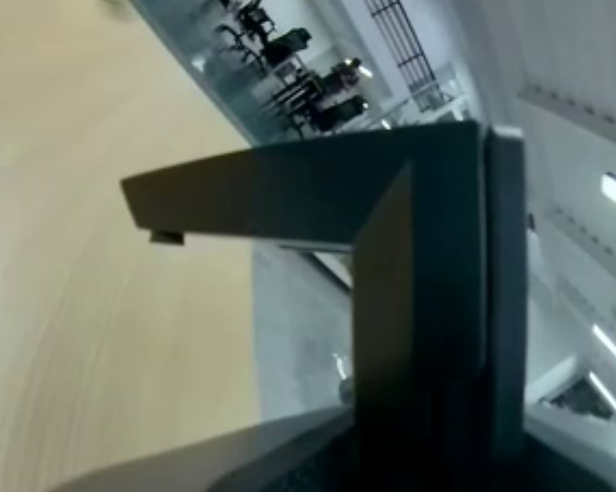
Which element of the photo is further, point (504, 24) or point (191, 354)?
point (504, 24)

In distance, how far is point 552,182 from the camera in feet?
10.32

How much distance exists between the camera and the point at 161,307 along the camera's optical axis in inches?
13.19

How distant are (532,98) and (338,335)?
2820 millimetres

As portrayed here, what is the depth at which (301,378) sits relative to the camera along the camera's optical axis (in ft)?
5.88

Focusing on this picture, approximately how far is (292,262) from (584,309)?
4.33 m

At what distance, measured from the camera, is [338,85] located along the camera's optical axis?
5160mm

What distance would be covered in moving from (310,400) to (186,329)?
1.56 m

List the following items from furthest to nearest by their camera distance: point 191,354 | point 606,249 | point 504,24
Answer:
point 606,249
point 504,24
point 191,354

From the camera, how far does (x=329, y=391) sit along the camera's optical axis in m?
1.90

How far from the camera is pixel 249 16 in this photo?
4.41 metres

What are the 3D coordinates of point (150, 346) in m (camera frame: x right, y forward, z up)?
(-0.144, 0.294, -0.087)

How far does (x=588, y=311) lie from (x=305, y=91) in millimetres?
5650

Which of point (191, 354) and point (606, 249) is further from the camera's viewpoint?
point (606, 249)

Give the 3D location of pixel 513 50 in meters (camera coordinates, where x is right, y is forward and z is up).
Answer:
(1.775, 2.364, 1.894)

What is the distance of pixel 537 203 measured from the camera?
3.48 metres

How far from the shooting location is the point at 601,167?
2.09 m

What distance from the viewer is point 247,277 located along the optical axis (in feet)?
1.68

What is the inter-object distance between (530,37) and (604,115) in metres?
0.97

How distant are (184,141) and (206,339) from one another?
39.7cm

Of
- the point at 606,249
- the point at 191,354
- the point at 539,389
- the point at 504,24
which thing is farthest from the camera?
the point at 539,389

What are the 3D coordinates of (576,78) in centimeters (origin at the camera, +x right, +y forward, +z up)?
(202.5, 184.7, 141.4)

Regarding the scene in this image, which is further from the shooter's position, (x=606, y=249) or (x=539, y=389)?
(x=539, y=389)
